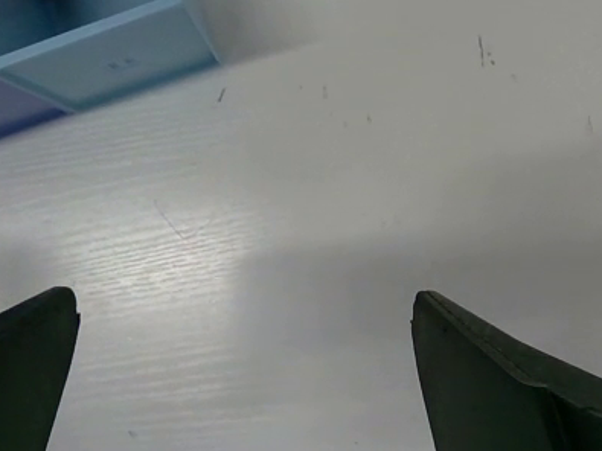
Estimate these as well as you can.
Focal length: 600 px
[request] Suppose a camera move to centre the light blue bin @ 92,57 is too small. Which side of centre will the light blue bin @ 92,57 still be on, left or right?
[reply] Left
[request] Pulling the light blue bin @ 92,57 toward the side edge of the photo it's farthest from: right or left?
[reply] Right
